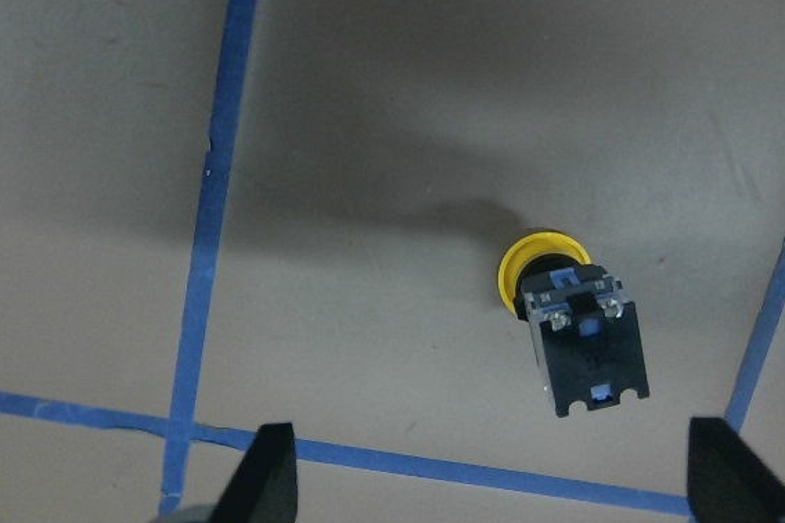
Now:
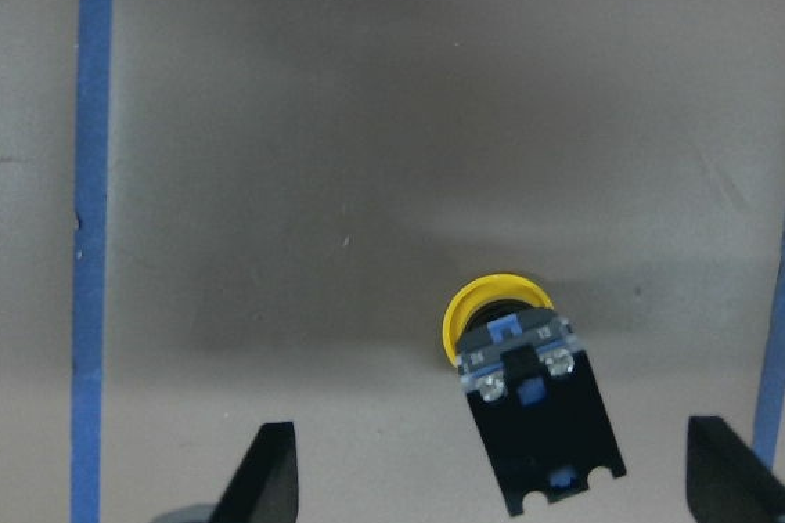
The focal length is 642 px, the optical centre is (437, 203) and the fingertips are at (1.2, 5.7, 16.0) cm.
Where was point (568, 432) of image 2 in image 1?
[610, 360]
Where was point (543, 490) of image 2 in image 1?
[585, 400]
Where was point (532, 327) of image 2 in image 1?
[589, 279]
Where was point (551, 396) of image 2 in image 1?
[604, 332]
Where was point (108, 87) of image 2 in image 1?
[250, 35]
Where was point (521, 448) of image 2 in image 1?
[573, 368]
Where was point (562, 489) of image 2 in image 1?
[599, 401]
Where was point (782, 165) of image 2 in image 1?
out of view
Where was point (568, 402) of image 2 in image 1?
[614, 338]
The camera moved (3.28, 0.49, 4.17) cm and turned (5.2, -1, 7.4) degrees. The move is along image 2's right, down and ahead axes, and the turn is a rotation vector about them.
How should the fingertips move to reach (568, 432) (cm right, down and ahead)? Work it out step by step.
In image 1: (610, 360)
Lens distortion: small
Corrected for the turn = (610, 360) rotated by (-5.2, 1, -7.4) degrees = (650, 399)
Shift in x = 650 - 568 = 82 px
Pixels from centre = 650 - 437 = 213 px
Depth = (focal length · move right - pixels from centre · move ahead) / shift = (642 · 3.28 - 213 · 4.17) / 82 = (2105.76 - 888.21) / 82 = 1217.55 / 82 = 14.8 cm
Right of the camera = (x - centre x) · depth / focal length = (568 - 437) · 14.8 / 642 = 3.0 cm
Down from the camera = (y - centre y) · depth / focal length = (432 - 203) · 14.8 / 642 = 5.3 cm
From the fingertips = (right, down, depth) - fingertips = (3.0, 5.3, 14.8) - (1.2, 5.7, 16.0) = (1.8, -0.4, -1.2) cm
Between the fingers? yes
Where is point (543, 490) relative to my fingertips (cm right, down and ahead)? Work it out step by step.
In image 1: (585, 400)
Lens distortion: small
Corrected for the turn = (585, 400) rotated by (-5.2, 1, -7.4) degrees = (631, 444)
Shift in x = 631 - 543 = 88 px
Pixels from centre = 631 - 437 = 194 px
Depth = (focal length · move right - pixels from centre · move ahead) / shift = (642 · 3.28 - 194 · 4.17) / 88 = (2105.76 - 808.98) / 88 = 1296.78 / 88 = 14.7 cm
Right of the camera = (x - centre x) · depth / focal length = (543 - 437) · 14.7 / 642 = 2.4 cm
Down from the camera = (y - centre y) · depth / focal length = (490 - 203) · 14.7 / 642 = 6.6 cm
From the fingertips = (right, down, depth) - fingertips = (2.4, 6.6, 14.7) - (1.2, 5.7, 16.0) = (1.2, 0.9, -1.3) cm
Between the fingers? yes
